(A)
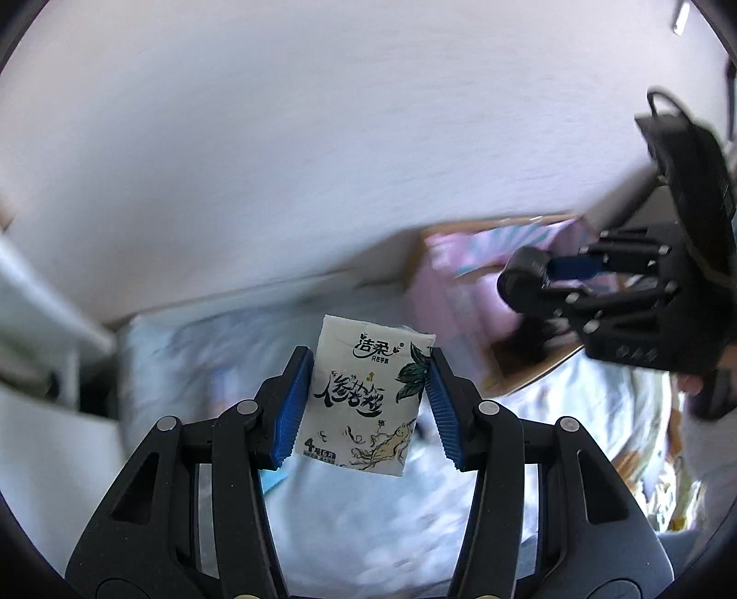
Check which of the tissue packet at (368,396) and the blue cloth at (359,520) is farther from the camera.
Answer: the blue cloth
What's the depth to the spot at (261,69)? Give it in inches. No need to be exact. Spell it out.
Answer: four inches
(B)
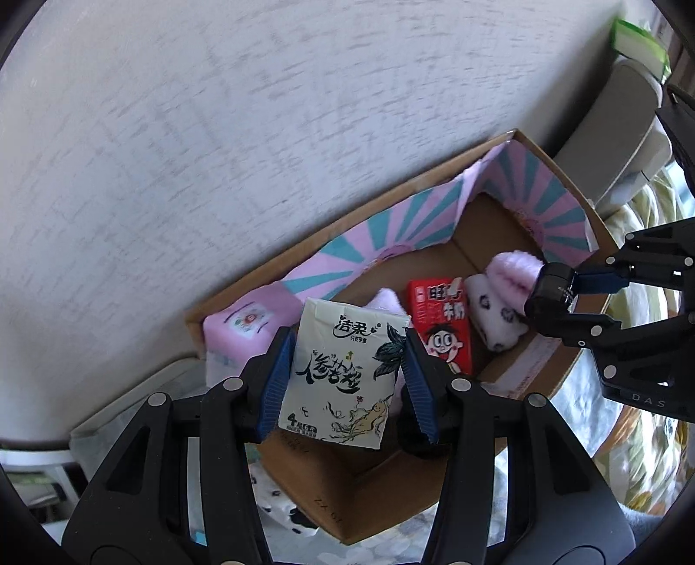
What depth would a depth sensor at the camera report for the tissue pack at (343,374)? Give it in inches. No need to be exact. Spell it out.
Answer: four inches
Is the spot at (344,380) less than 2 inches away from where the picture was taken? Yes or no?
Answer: no
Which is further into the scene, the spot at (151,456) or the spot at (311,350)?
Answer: the spot at (311,350)
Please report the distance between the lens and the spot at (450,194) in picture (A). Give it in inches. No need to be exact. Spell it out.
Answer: nine inches
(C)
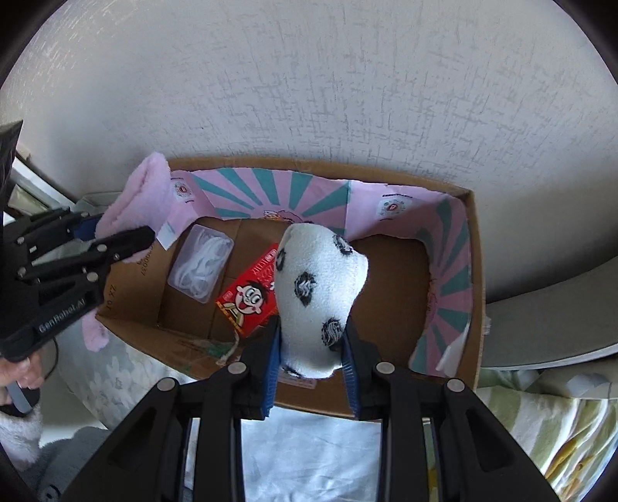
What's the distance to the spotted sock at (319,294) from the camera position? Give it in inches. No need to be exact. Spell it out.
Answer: four inches
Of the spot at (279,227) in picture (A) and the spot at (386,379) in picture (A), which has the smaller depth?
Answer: the spot at (386,379) in picture (A)
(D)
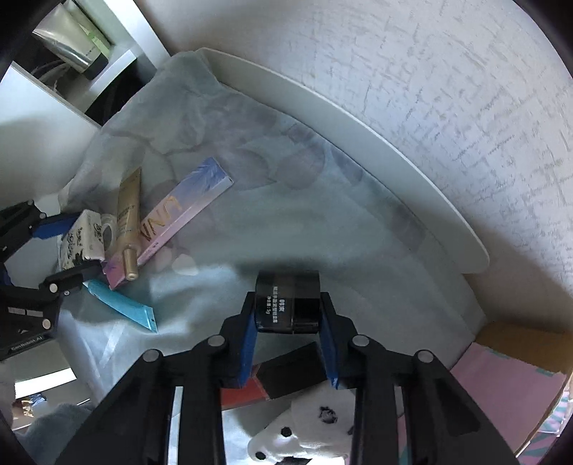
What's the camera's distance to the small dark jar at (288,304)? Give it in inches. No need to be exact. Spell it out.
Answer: four inches
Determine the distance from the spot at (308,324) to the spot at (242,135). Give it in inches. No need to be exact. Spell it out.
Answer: five inches
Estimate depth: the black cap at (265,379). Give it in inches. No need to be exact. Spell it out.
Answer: four inches
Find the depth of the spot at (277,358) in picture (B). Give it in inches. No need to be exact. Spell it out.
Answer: three inches
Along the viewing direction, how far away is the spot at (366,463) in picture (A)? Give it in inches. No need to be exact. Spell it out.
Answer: four inches
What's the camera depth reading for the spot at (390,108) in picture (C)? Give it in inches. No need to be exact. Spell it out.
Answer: five inches
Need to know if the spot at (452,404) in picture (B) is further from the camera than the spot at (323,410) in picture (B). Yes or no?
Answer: no
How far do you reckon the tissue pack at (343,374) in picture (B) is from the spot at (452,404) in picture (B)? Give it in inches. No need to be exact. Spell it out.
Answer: two inches
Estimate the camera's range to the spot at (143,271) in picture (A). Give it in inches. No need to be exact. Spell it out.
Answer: seven inches
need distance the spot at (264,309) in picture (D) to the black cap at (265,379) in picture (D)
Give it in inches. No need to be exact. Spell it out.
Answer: two inches
